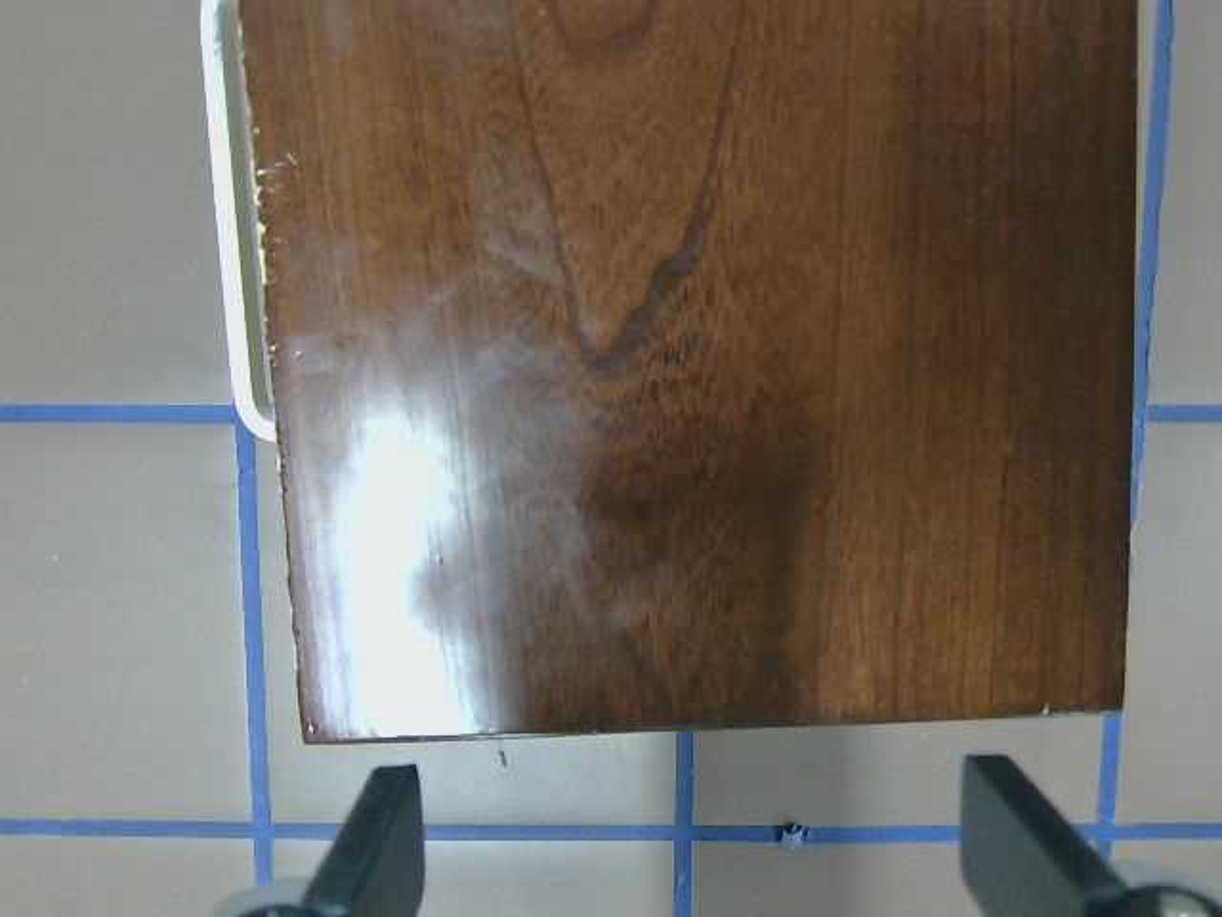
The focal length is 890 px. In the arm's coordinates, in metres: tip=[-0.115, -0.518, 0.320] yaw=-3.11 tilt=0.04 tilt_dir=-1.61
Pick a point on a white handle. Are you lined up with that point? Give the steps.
White handle: pixel (235, 251)
Spot straight below the gripper: (658, 624)
Gap right in the image ≈ -0.147 m
Gap up in the image ≈ 0.124 m
Image right, in the arm's axes = (cos(yaw), sin(yaw)) = (cos(-3.11), sin(-3.11)) = (-1.000, -0.032)
Image up, in the arm's axes = (-sin(yaw), cos(yaw)) = (0.032, -1.000)
Move = gap right × image right + gap up × image up = -0.147 × (-1.000, -0.032) + 0.124 × (0.032, -1.000) = (0.151, -0.119) m
Goal = tip + move = (-0.115, -0.518) + (0.151, -0.119) = (0.036, -0.637) m
Distance to move = √(0.151² + (-0.119)²) = 0.192 m
Lined up (within 0.02 m)? 0.192 ≥ 0.02, so no
